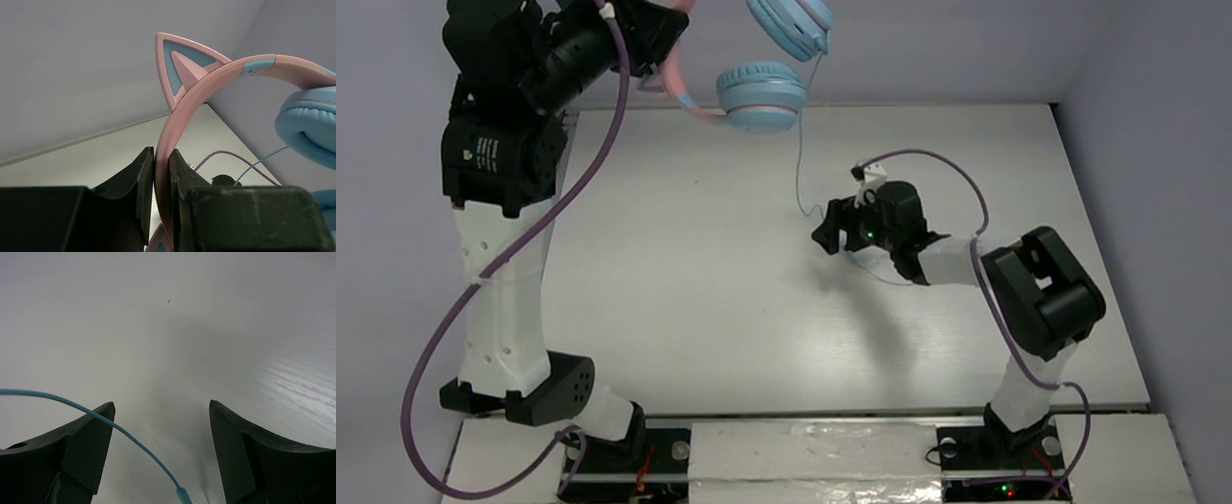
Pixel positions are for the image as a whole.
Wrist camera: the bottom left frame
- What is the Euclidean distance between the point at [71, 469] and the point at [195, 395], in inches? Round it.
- 5 in.
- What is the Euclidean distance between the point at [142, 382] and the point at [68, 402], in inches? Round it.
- 4 in.
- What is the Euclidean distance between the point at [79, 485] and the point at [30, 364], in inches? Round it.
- 10 in.
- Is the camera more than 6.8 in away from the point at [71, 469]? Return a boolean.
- False
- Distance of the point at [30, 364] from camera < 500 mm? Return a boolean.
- True
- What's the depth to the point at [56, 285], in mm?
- 288 mm.
